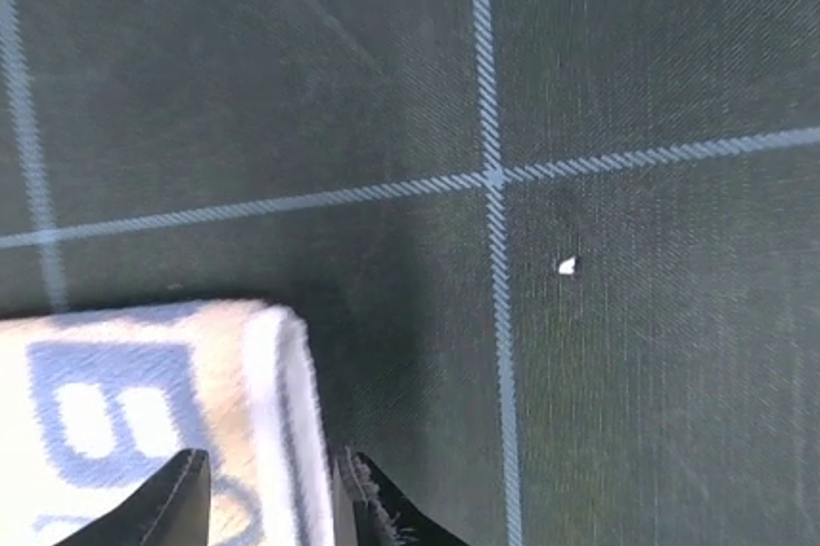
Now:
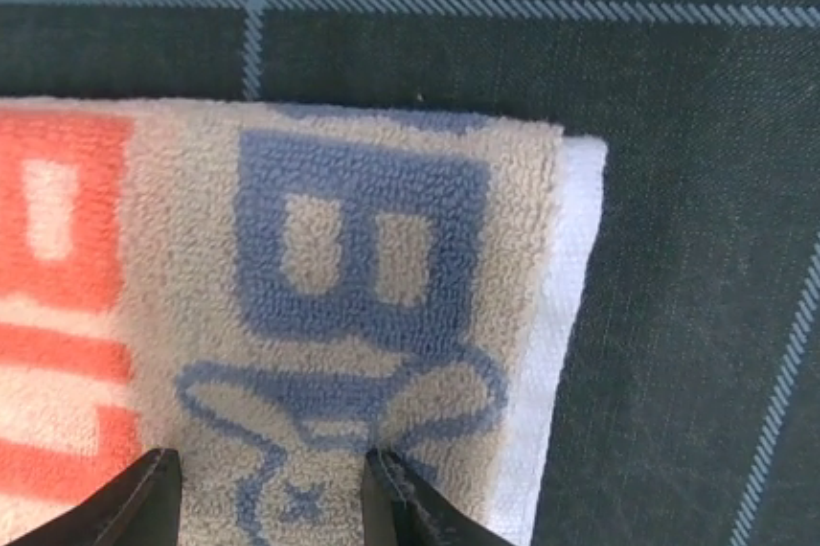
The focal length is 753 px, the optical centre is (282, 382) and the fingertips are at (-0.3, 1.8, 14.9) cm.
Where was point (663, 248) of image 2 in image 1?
[383, 369]
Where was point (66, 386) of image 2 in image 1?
out of view
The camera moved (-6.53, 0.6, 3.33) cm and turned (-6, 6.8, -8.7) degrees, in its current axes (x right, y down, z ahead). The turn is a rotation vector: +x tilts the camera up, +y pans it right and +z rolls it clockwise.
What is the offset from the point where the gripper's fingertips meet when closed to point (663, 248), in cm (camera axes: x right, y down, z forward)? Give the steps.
Same point in image 1: (383, 369)
Lens distortion: small
With the camera's turn undone = (383, 369) rotated by (6, -6.8, 8.7) degrees = (300, 299)
Parallax in x = 300 - 663 = -363 px
Pixels from centre = 300 - 282 = 18 px
Depth = (focal length * move right - pixels from centre * move ahead) / parallax = (753 * (-6.53) - 18 * 3.33) / (-363) = (-4917.09 - 59.94) / (-363) = -4977.03 / (-363) = 13.7 cm
Right of the camera = (x - centre x) * depth / focal length = (663 - 282) * 13.7 / 753 = 6.9 cm
Down from the camera = (y - centre y) * depth / focal length = (248 - 382) * 13.7 / 753 = -2.4 cm
Offset = (right, down, depth) - fingertips = (6.9, -2.4, 13.7) - (-0.3, 1.8, 14.9) = (7.2, -4.2, -1.2) cm
Between the fingers? no
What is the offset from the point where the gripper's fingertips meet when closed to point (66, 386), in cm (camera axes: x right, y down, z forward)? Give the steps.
Same point in image 1: out of view, so can't triangulate
Depth: about 14.5 cm
Right of the camera = (x - centre x) * depth / focal length = (66 - 282) * 14.5 / 753 = -4.2 cm
Down from the camera = (y - centre y) * depth / focal length = (386 - 382) * 14.5 / 753 = 0.1 cm
Offset = (right, down, depth) - fingertips = (-4.2, 0.1, 14.5) - (-0.3, 1.8, 14.9) = (-3.9, -1.7, -0.4) cm
Between the fingers? maybe
